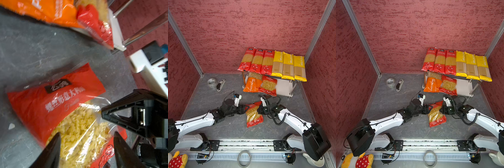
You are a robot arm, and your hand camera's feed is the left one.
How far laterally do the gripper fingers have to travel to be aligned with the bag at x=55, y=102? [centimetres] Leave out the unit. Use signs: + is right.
-5.1

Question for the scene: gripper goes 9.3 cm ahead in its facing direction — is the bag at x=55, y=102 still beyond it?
no

